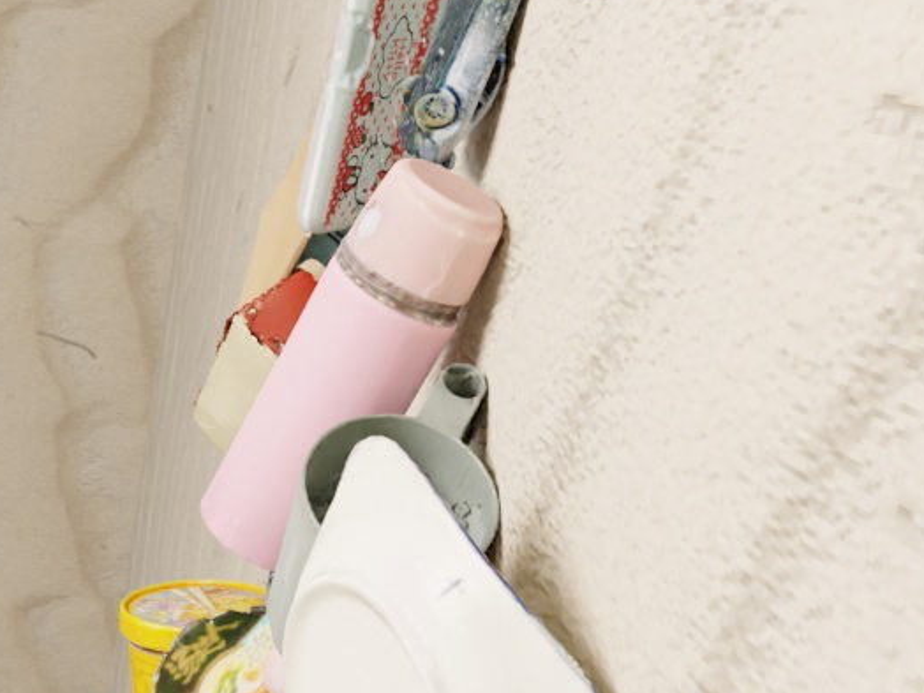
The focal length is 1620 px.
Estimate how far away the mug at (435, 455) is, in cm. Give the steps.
Edge pixels: (475, 367), (279, 649)
Real size across the line of sight: about 15.1 cm
Size in the image = sqrt((475 - 279)^2 + (649 - 367)^2) = 343 px
Distance = focal length * real size / size in the image = 1620 * 15.1 / 343 = 71.3 cm
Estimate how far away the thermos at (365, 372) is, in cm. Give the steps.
Edge pixels: (464, 177), (238, 555)
Real size across the line of sight: about 20.6 cm
Size in the image = sqrt((464 - 238)^2 + (555 - 177)^2) = 440 px
Distance = focal length * real size / size in the image = 1620 * 20.6 / 440 = 75.8 cm
